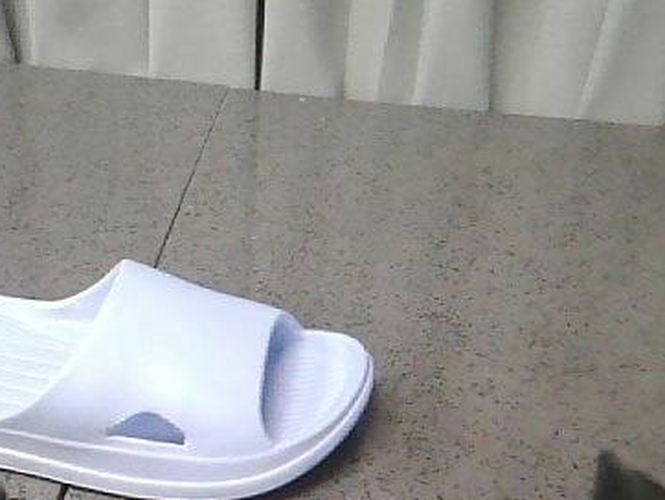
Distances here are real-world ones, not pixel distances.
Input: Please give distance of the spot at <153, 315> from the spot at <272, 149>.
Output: ~29.3 centimeters.
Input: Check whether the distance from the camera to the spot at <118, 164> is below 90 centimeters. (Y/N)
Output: Y.
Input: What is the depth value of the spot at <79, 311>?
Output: ~41.9 centimeters.
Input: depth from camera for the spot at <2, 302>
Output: ~42.5 centimeters.
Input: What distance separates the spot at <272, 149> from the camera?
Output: ~65.2 centimeters.
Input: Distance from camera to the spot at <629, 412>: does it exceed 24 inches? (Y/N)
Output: N.
